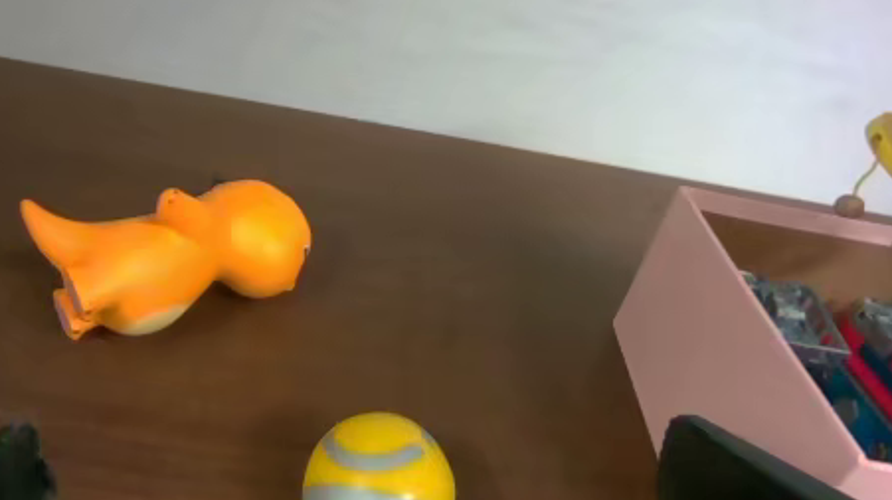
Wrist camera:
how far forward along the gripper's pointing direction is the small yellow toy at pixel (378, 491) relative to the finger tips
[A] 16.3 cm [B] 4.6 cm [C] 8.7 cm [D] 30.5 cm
C
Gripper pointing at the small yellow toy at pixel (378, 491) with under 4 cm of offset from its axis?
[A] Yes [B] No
B
